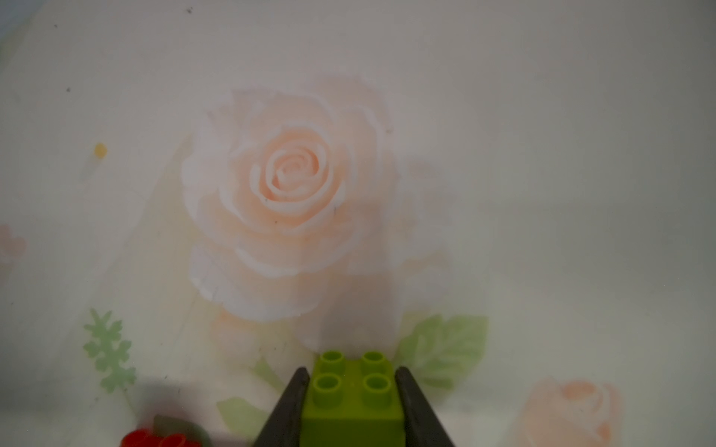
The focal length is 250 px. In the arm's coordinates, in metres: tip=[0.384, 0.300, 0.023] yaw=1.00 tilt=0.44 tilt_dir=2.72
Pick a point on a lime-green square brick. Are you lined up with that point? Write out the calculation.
Lime-green square brick: at (351, 415)
Spot straight below the gripper: (353, 376)
Error right in the image ~ 0.001 m
Error up in the image ~ -0.001 m
Image right, in the arm's axes = (cos(yaw), sin(yaw)) = (cos(1.00), sin(1.00)) = (0.540, 0.841)
Image up, in the arm's axes = (-sin(yaw), cos(yaw)) = (-0.841, 0.540)
Move = error right * image right + error up * image up = 0.001 * (0.540, 0.841) + (-0.001) * (-0.841, 0.540) = (0.001, 0.000) m
New position = tip + move = (0.384, 0.300) + (0.001, 0.000) = (0.385, 0.300) m
Length of the move = sqrt(0.001**2 + 0.000**2) = 0.001 m
Lined up (within 0.02 m)? 0.001 < 0.02, so yes
